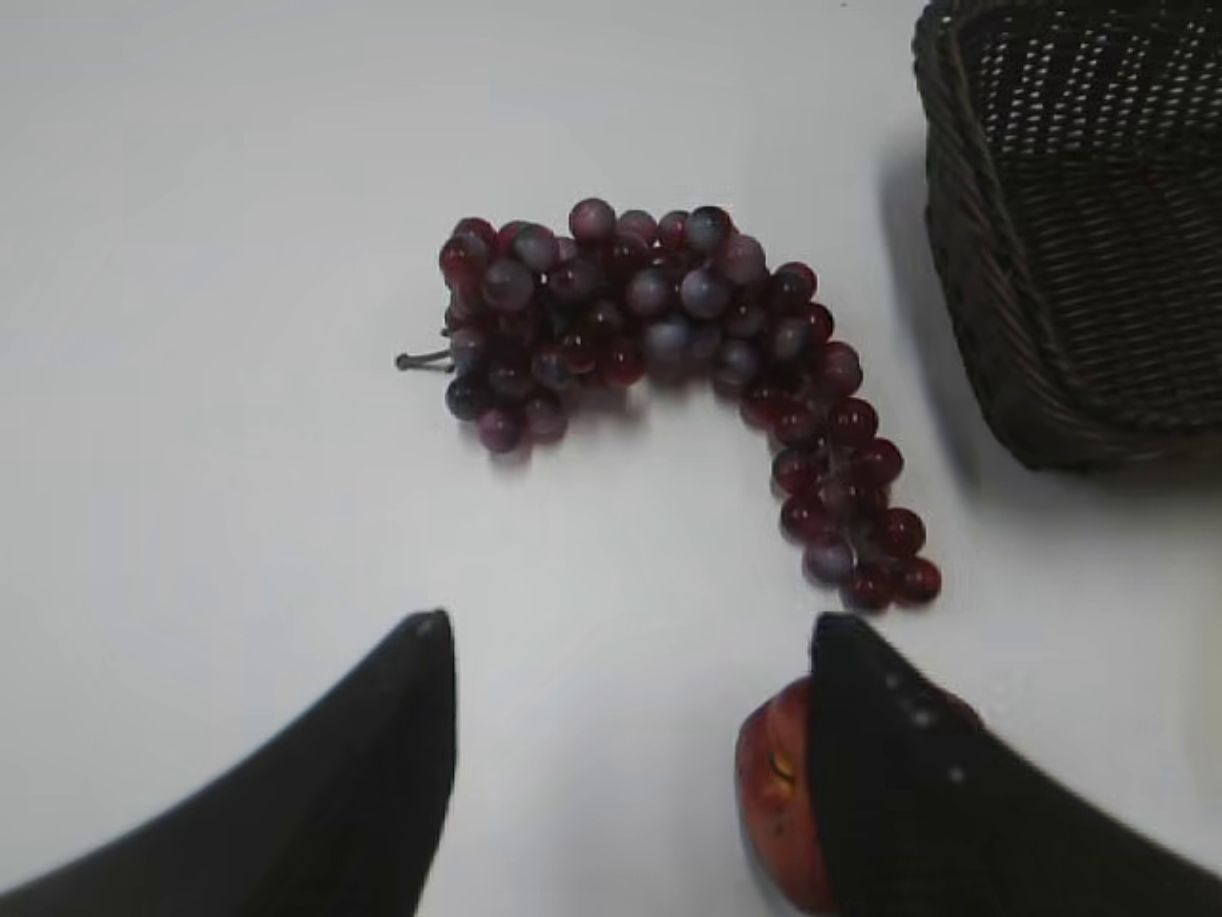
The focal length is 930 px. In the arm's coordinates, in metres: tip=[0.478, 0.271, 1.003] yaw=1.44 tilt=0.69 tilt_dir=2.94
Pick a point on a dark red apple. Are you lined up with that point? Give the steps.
Dark red apple: at (778, 789)
Where the gripper would land if it went straight down: (580, 727)
Offset right in the picture ≈ 0.063 m
Offset up in the picture ≈ -0.019 m
Picture right, in the arm's axes = (cos(yaw), sin(yaw)) = (cos(1.44), sin(1.44)) = (0.130, 0.991)
Picture up, in the arm's axes = (-sin(yaw), cos(yaw)) = (-0.991, 0.130)
Move = offset right × picture right + offset up × picture up = 0.063 × (0.130, 0.991) + (-0.019) × (-0.991, 0.130) = (0.027, 0.060) m
Goal = tip + move = (0.478, 0.271) + (0.027, 0.060) = (0.505, 0.331) m
Length of the move = √(0.027² + 0.060²) = 0.066 m
Lined up (within 0.02 m)? 0.066 ≥ 0.02, so no
